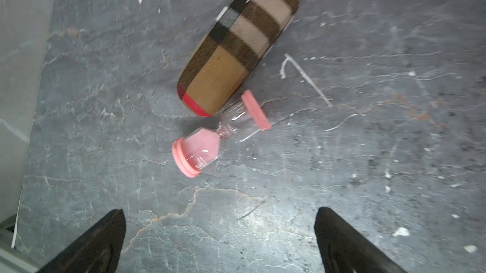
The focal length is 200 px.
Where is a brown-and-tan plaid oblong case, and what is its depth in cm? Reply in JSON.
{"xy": [252, 21], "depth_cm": 18.8}
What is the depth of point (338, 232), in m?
0.08
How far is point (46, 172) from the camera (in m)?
0.30
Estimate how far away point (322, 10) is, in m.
0.21
